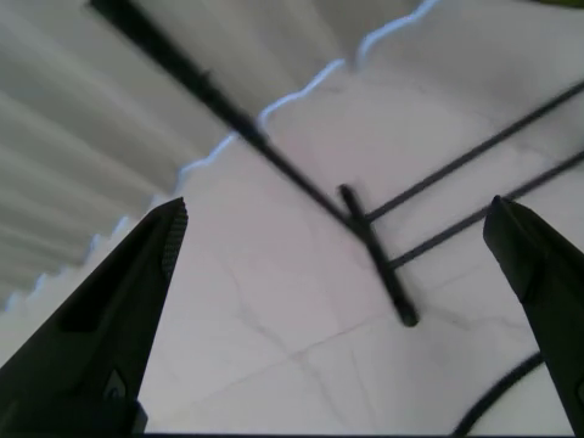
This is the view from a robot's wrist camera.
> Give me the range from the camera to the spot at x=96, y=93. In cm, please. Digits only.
117.3
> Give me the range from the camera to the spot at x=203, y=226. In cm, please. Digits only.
132.7
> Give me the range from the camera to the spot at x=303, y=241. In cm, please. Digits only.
108.3
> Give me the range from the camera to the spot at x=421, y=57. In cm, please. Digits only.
113.0
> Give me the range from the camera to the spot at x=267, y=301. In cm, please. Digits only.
106.5
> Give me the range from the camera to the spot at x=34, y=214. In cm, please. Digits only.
141.7
